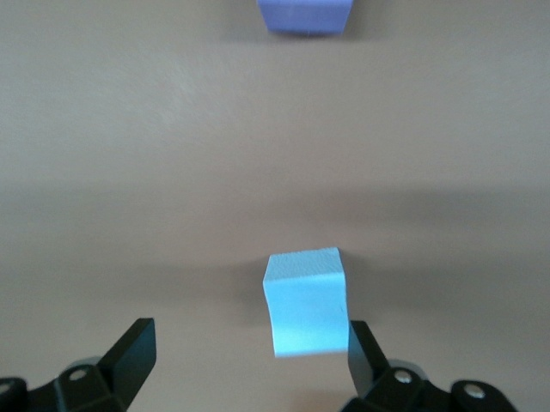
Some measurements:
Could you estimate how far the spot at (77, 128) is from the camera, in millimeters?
It's 287mm away.
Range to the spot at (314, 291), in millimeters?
Depth: 232mm.
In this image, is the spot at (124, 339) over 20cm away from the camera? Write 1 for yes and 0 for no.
0
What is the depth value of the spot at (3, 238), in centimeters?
Somewhere near 31.3cm.
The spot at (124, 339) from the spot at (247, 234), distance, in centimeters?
It's about 17.2cm.
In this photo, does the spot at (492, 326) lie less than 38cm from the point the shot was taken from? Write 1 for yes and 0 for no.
1
